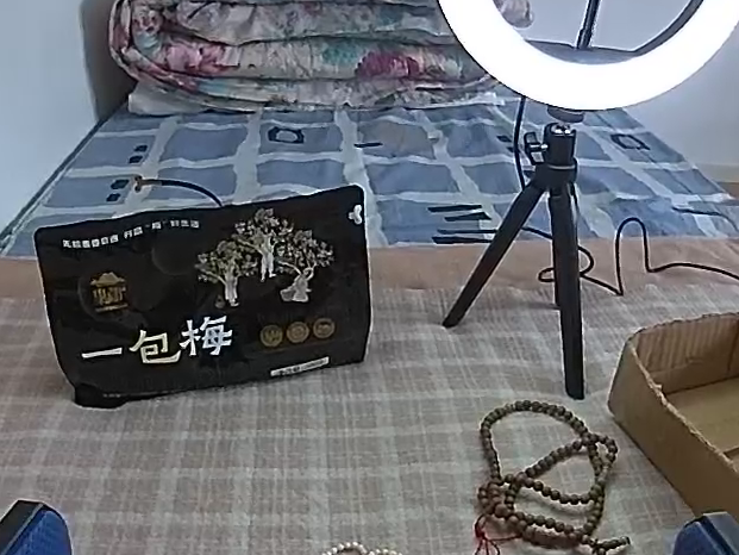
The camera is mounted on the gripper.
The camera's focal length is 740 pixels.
**Say how far the tripod at (555, 174) is from the black snack bag at (158, 303).**
Measured point to point, the tripod at (555, 174) and the black snack bag at (158, 303) are 30.4 cm apart.

**How long is the black snack bag at (158, 303) at its longest point?**
Measured along its longest side, the black snack bag at (158, 303) is about 23.4 cm.

